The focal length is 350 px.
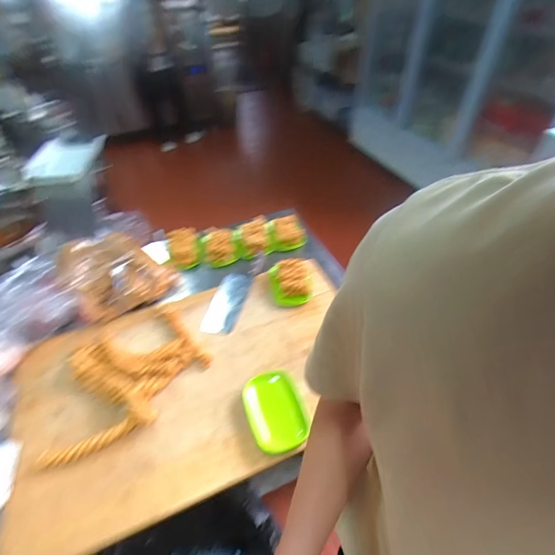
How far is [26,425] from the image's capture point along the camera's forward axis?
2.480ft

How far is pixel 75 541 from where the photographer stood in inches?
24.70

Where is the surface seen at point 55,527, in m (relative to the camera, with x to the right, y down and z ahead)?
(-0.404, 0.456, 0.640)

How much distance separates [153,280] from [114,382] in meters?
0.331

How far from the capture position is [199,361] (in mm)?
861

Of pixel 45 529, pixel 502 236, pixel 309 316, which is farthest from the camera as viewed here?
pixel 309 316

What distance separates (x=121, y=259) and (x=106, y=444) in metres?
0.497

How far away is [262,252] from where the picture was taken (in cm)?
121.2

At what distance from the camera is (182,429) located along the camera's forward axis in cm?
75.8

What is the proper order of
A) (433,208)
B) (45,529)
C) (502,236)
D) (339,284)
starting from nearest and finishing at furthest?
(502,236) < (433,208) < (45,529) < (339,284)

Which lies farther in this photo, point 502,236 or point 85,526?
point 85,526

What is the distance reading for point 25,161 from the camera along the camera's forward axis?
223.9 centimetres

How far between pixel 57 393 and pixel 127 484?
0.948ft

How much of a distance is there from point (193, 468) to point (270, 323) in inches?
15.51

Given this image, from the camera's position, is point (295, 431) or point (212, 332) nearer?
point (295, 431)

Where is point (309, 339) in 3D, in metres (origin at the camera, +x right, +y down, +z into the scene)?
(0.083, 0.163, 0.928)

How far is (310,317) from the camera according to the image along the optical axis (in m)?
0.980

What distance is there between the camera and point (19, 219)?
130.6 cm

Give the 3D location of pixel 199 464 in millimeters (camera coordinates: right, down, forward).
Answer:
(-157, 377, 708)

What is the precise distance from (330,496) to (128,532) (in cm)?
44.3

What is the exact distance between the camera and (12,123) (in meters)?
2.071

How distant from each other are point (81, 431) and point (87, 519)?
18.1cm

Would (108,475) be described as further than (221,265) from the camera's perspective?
No
